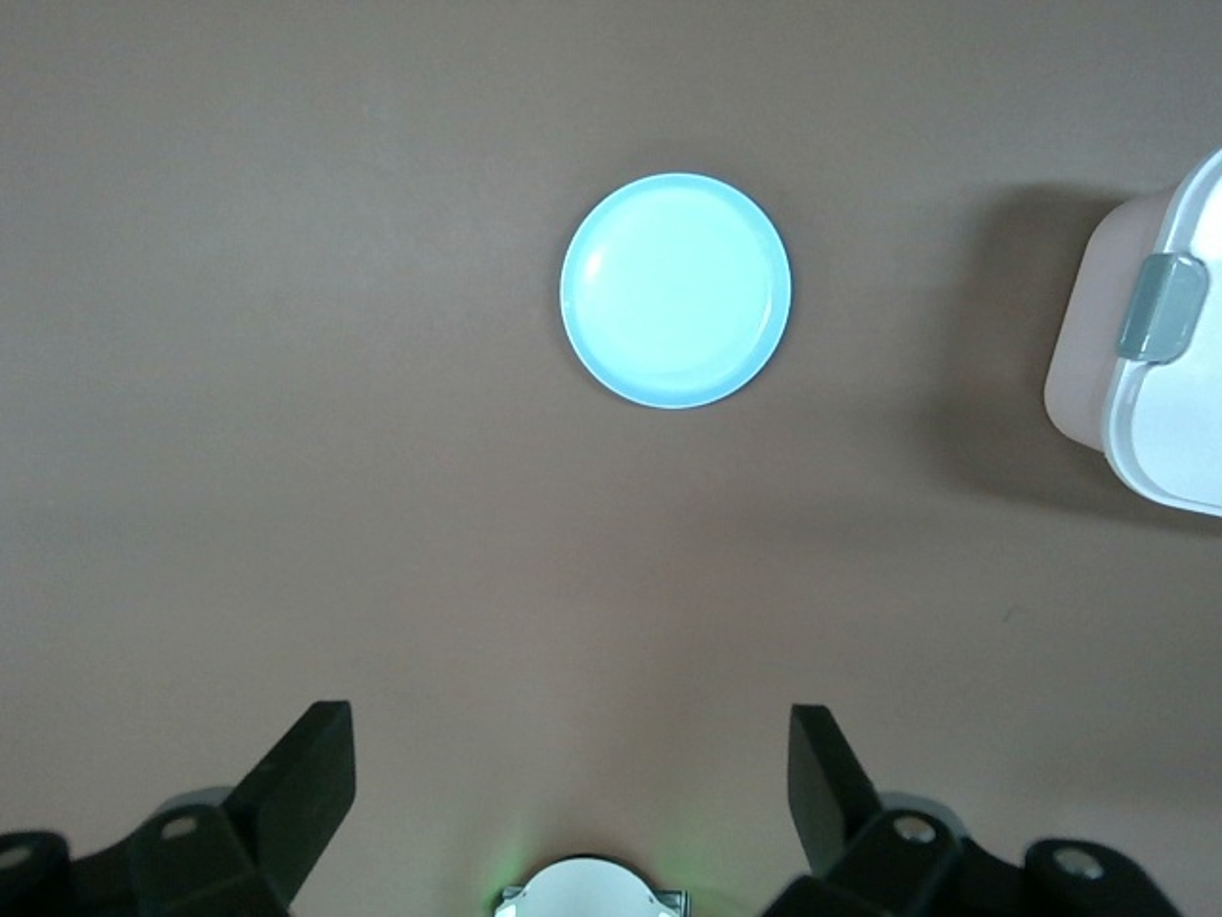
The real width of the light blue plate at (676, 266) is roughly 18 centimeters.
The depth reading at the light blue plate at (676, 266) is 60 centimeters.
